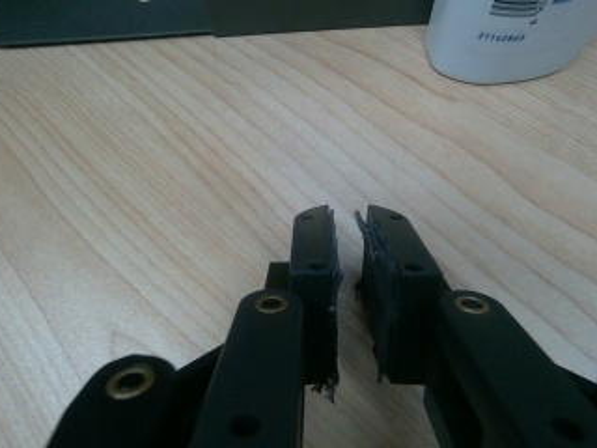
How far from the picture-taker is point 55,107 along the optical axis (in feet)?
0.50

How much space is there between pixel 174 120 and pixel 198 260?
5.5 centimetres

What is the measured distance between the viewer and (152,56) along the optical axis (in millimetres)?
160

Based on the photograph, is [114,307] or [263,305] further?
[114,307]

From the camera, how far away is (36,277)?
0.394 ft

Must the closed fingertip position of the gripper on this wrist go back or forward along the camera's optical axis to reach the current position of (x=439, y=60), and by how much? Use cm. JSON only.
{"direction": "forward", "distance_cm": 2.9}

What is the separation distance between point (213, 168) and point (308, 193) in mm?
33

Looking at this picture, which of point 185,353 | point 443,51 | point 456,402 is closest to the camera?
point 456,402

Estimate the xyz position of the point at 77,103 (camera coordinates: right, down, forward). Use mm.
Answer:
(-82, -45, 151)

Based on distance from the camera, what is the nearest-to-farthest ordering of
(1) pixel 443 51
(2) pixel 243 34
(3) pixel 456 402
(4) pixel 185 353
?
(3) pixel 456 402, (4) pixel 185 353, (1) pixel 443 51, (2) pixel 243 34

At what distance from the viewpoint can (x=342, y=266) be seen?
9.8 centimetres

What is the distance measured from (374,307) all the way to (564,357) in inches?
2.17

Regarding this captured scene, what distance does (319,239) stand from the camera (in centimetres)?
8.3

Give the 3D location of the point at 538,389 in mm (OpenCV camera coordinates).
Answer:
(31, 21, 51)

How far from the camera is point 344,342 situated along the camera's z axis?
4.00 inches

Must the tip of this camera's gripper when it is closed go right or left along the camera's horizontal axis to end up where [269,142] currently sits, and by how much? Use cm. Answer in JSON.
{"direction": "left", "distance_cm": 2.1}

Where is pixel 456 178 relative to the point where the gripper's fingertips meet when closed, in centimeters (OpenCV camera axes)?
(3.8, -2.0, 1.2)

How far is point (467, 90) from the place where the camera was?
0.460 ft

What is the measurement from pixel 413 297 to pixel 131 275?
8.3 cm

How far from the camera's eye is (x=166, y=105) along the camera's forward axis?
5.80 inches

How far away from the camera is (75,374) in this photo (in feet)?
0.35

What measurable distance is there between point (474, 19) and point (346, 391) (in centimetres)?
11.3

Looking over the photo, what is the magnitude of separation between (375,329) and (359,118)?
0.08 meters

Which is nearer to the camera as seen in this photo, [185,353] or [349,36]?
[185,353]

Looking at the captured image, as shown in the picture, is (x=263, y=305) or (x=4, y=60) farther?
(x=4, y=60)

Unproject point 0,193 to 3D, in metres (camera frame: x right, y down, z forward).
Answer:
(-0.098, -0.010, 0.135)

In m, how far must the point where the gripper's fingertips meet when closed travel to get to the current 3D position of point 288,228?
0.02
